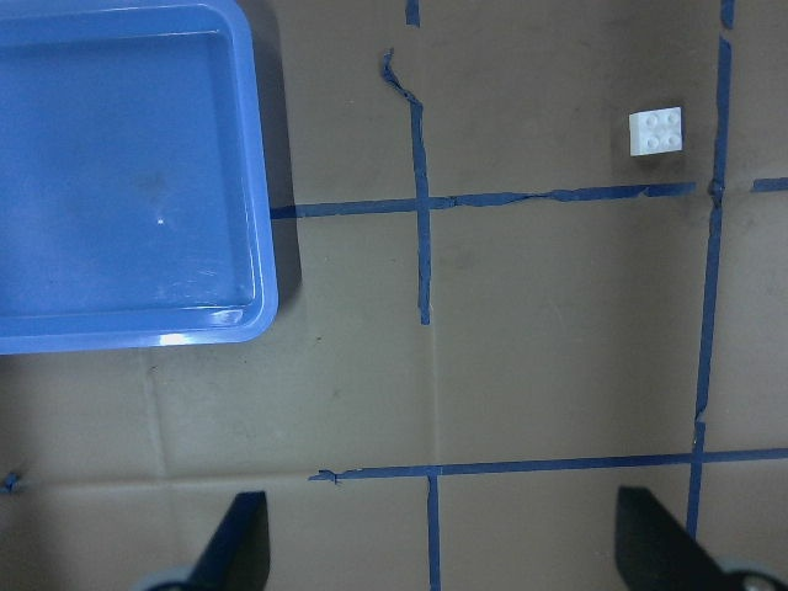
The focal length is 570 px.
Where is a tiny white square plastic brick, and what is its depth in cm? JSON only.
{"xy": [655, 129], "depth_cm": 42.9}
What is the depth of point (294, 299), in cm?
48.1
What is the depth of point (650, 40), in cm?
43.3
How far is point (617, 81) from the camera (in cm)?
44.0
